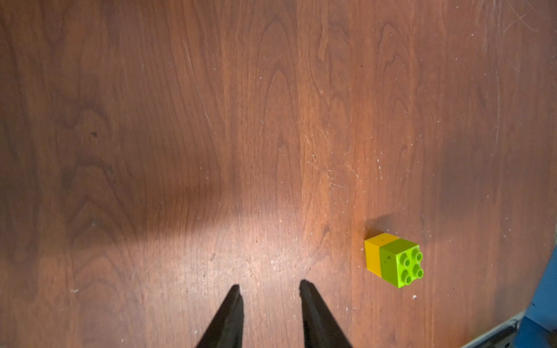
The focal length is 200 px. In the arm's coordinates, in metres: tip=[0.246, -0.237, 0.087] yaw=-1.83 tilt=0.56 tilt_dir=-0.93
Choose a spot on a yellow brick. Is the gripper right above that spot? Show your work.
Yellow brick: at (374, 243)
Spot straight below the gripper: (244, 236)
Offset right in the picture ≈ 0.133 m
Offset up in the picture ≈ -0.021 m
Picture right, in the arm's axes = (cos(yaw), sin(yaw)) = (cos(-1.83), sin(-1.83)) = (-0.256, -0.967)
Picture up, in the arm's axes = (-sin(yaw), cos(yaw)) = (0.967, -0.256)
Move = offset right × picture right + offset up × picture up = 0.133 × (-0.256, -0.967) + (-0.021) × (0.967, -0.256) = (-0.054, -0.123) m
Goal = tip + move = (0.246, -0.237) + (-0.054, -0.123) = (0.192, -0.360) m
Length of the move = √((-0.054)² + (-0.123)²) = 0.134 m
Lined up (within 0.02 m)? 0.134 ≥ 0.02, so no
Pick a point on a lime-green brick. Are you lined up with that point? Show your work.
Lime-green brick: at (401, 256)
Spot straight below the gripper: (244, 236)
Offset right in the picture ≈ 0.142 m
Offset up in the picture ≈ -0.027 m
Picture right, in the arm's axes = (cos(yaw), sin(yaw)) = (cos(-1.83), sin(-1.83)) = (-0.256, -0.967)
Picture up, in the arm's axes = (-sin(yaw), cos(yaw)) = (0.967, -0.256)
Move = offset right × picture right + offset up × picture up = 0.142 × (-0.256, -0.967) + (-0.027) × (0.967, -0.256) = (-0.062, -0.130) m
Goal = tip + move = (0.246, -0.237) + (-0.062, -0.130) = (0.184, -0.367) m
Length of the move = √((-0.062)² + (-0.130)²) = 0.144 m
Lined up (within 0.02 m)? 0.144 ≥ 0.02, so no
